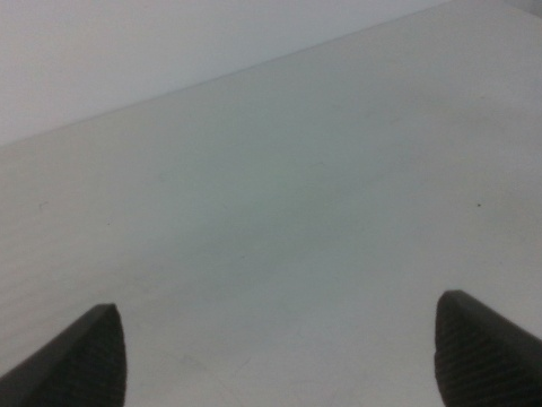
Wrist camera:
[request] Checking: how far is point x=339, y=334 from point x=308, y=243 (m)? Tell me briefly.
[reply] Point x=339, y=334 and point x=308, y=243 sit about 0.098 metres from each other.
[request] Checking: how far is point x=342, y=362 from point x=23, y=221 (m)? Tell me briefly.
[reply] Point x=342, y=362 and point x=23, y=221 sit about 0.340 metres from each other.
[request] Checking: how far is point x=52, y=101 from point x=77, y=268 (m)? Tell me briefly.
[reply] Point x=52, y=101 and point x=77, y=268 sit about 0.227 metres from each other.
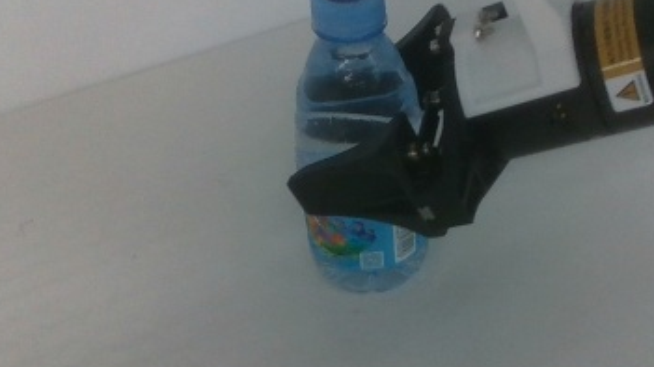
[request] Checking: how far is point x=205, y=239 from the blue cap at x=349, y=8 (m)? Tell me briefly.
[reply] Point x=205, y=239 and the blue cap at x=349, y=8 sit about 0.202 metres from each other.
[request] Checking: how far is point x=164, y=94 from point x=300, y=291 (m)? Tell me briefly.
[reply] Point x=164, y=94 and point x=300, y=291 sit about 0.235 metres from each other.
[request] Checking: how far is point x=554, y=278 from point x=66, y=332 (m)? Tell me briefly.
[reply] Point x=554, y=278 and point x=66, y=332 sit about 0.263 metres from each other.
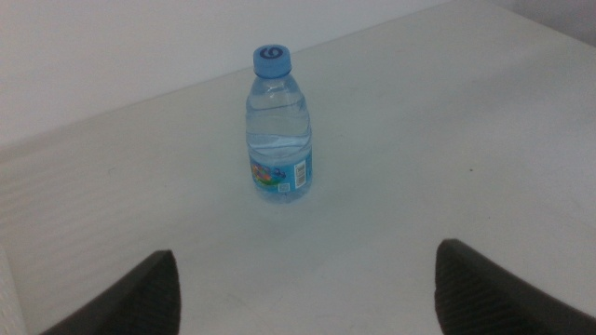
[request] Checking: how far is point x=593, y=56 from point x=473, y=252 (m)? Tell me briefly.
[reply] Point x=593, y=56 and point x=473, y=252 sit about 0.695 metres from each other.
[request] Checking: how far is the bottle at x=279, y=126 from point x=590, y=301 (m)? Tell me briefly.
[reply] The bottle at x=279, y=126 and point x=590, y=301 sit about 0.304 metres from each other.
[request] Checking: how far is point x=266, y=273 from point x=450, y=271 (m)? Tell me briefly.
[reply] Point x=266, y=273 and point x=450, y=271 sit about 0.304 metres from each other.
